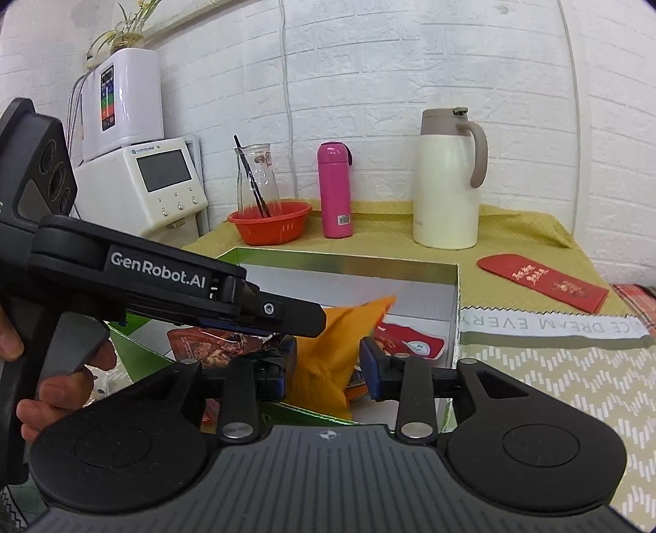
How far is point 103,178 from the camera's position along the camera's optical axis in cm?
63.3

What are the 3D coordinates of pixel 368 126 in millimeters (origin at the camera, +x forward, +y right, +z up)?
(618, 87, 308)

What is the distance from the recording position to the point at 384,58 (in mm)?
542

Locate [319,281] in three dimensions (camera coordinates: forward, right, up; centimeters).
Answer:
(35.8, -1.1, -1.7)

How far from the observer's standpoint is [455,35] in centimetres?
46.7

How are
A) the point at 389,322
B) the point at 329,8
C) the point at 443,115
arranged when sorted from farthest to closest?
the point at 329,8 > the point at 443,115 > the point at 389,322

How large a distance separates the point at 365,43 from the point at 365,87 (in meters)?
0.11

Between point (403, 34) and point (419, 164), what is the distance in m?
0.31

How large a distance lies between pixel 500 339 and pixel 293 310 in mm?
245

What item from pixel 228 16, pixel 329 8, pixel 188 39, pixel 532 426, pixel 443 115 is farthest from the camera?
pixel 188 39

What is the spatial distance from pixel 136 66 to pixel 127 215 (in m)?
0.41

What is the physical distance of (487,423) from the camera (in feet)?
0.17

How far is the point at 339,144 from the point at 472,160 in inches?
10.39

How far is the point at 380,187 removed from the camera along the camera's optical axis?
26.08 inches

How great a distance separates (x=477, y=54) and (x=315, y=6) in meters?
0.39

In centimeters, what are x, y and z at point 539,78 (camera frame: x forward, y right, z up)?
(43.6, 44.4, 39.7)

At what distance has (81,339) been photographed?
3.56 inches

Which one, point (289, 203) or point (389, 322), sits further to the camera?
point (289, 203)

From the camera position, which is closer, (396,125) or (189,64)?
(396,125)

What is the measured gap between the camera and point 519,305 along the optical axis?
32.9 centimetres

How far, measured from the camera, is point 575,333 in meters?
0.25

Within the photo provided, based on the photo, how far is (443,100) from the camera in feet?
1.77
